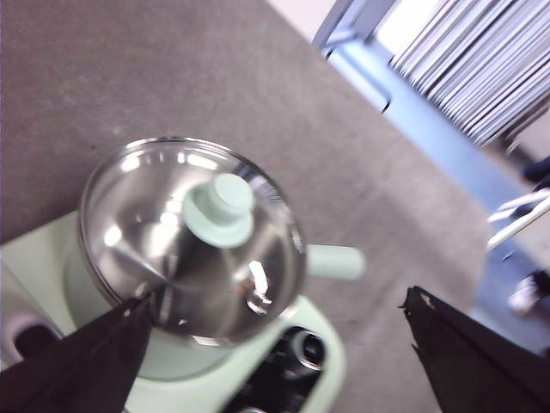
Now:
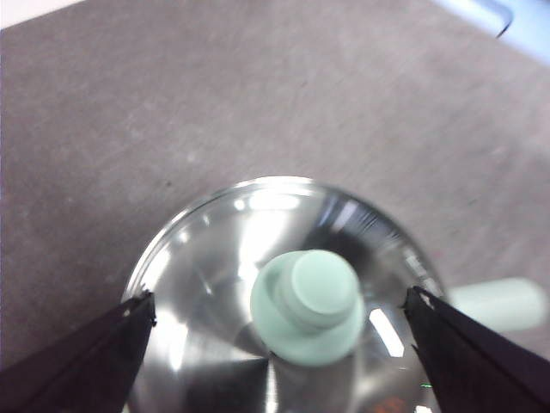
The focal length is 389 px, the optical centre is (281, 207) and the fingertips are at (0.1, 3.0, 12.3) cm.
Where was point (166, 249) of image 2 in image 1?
[116, 168]
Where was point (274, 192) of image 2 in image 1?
[201, 151]
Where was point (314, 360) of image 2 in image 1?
[218, 241]
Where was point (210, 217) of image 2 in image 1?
[151, 156]
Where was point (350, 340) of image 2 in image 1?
[241, 235]
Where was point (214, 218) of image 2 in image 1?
[154, 158]
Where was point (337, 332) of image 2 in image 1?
[234, 228]
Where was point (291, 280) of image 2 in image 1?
[214, 184]
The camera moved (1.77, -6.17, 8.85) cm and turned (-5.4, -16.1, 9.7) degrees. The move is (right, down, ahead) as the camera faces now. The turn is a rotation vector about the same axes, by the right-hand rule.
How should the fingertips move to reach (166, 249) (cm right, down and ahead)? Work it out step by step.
Same point in image 1: (116, 168)
Lens distortion: small
With the camera's turn undone = (116, 168) rotated by (5.4, 16.1, -9.7) degrees = (226, 153)
Disparity in y = 153 - 249 = -96 px
Pixels from centre = 153 - 207 = -54 px
Depth = (focal length * move down - pixels from centre * move ahead) / disparity = (389 * (-6.17) - (-54) * 8.85) / (-96) = (-2400.13 - (-477.9)) / (-96) = -1922.23 / (-96) = 20.0 cm
Right of the camera = (x - centre x) * depth / focal length = (166 - 281) * 20.0 / 389 = -5.9 cm
Down from the camera = (y - centre y) * depth / focal length = (249 - 207) * 20.0 / 389 = 2.2 cm
Offset = (right, down, depth) - fingertips = (-5.9, 2.2, 20.0) - (0.1, 3.0, 12.3) = (-6.0, -0.8, 7.7) cm
Would the fingertips close on that exact spot? no
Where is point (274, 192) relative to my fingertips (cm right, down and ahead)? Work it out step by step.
Same point in image 1: (201, 151)
Lens distortion: small
With the camera's turn undone = (201, 151) rotated by (5.4, 16.1, -9.7) degrees = (299, 120)
Disparity in y = 120 - 192 = -72 px
Pixels from centre = 120 - 207 = -87 px
Depth = (focal length * move down - pixels from centre * move ahead) / disparity = (389 * (-6.17) - (-87) * 8.85) / (-72) = (-2400.13 - (-769.95)) / (-72) = -1630.18 / (-72) = 22.6 cm
Right of the camera = (x - centre x) * depth / focal length = (274 - 281) * 22.6 / 389 = -0.4 cm
Down from the camera = (y - centre y) * depth / focal length = (192 - 207) * 22.6 / 389 = -0.9 cm
Offset = (right, down, depth) - fingertips = (-0.4, -0.9, 22.6) - (0.1, 3.0, 12.3) = (-0.5, -3.9, 10.3) cm
Would the fingertips close on that exact spot? no
